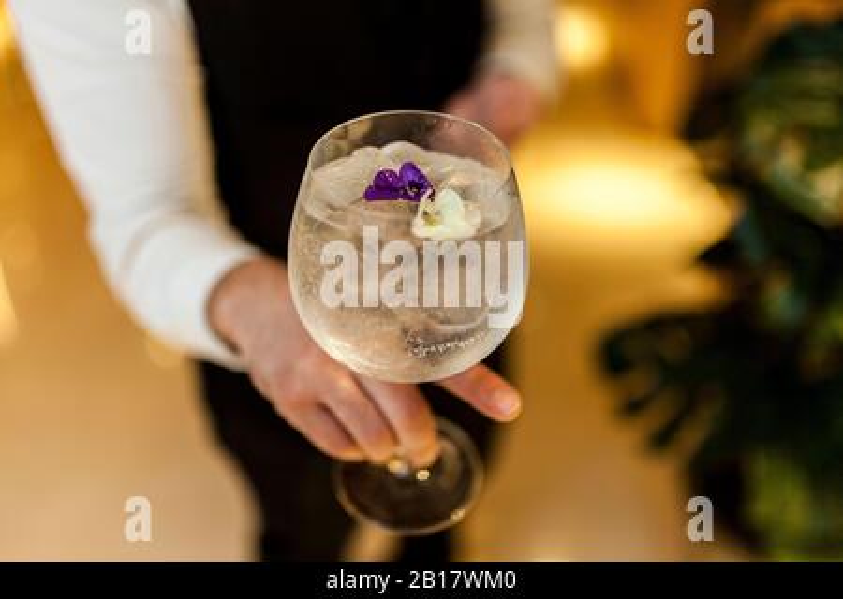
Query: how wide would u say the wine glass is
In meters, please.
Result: 0.103
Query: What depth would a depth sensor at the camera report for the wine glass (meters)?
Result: 0.664
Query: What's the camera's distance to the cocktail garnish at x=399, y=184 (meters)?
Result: 0.671
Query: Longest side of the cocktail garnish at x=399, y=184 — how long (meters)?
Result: 0.028
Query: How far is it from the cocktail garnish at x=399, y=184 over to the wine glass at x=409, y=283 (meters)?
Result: 0.044
